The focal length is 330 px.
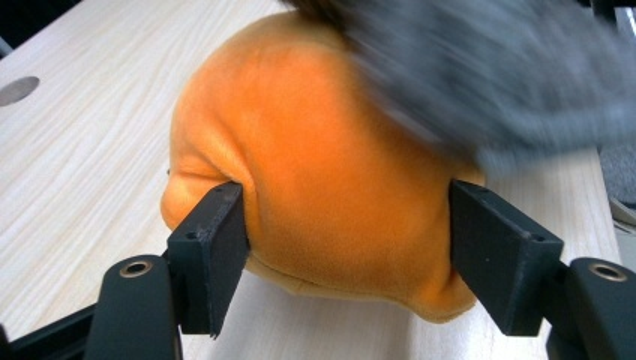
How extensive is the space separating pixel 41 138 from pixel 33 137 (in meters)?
0.011

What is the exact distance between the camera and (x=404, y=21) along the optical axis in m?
0.075

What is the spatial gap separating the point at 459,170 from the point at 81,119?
327 millimetres

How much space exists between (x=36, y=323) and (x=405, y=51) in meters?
0.236

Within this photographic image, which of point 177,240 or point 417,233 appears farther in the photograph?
point 417,233

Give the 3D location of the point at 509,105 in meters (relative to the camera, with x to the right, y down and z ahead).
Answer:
(0.048, -0.019, 0.082)

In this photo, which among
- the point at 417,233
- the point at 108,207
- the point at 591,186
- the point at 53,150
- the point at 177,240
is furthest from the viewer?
the point at 53,150

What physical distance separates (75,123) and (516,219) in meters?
0.346

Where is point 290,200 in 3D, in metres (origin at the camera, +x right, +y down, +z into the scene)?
(-0.007, 0.005, 0.087)

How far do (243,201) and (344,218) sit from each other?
0.028 metres

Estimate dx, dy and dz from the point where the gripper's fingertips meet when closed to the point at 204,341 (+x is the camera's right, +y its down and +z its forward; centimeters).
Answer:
(-6.6, 7.3, 4.9)

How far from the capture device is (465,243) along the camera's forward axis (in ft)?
0.288

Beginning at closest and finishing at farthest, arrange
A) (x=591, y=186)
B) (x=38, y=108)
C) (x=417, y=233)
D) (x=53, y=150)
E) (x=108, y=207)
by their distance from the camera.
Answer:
(x=417, y=233) < (x=591, y=186) < (x=108, y=207) < (x=53, y=150) < (x=38, y=108)

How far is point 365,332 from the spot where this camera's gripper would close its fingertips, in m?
0.077

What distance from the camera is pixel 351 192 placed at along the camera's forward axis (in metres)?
0.087

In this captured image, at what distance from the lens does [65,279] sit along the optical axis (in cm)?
19.6

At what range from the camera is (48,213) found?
231mm

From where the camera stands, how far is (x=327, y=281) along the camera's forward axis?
112 millimetres

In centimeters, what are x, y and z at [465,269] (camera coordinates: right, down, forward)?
(4.0, 2.4, 8.7)

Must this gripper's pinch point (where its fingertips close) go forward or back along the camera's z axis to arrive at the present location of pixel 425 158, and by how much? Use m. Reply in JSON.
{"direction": "back", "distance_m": 0.024}

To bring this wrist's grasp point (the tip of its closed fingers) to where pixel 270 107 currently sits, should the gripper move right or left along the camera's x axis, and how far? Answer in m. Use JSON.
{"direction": "left", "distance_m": 0.022}

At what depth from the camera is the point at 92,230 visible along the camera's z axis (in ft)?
0.706

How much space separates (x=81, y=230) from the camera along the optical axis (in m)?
0.217

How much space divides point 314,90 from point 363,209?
3.4cm

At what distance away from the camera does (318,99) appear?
8.4cm

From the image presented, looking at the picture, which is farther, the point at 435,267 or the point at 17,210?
the point at 17,210

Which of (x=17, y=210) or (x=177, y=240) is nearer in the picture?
(x=177, y=240)
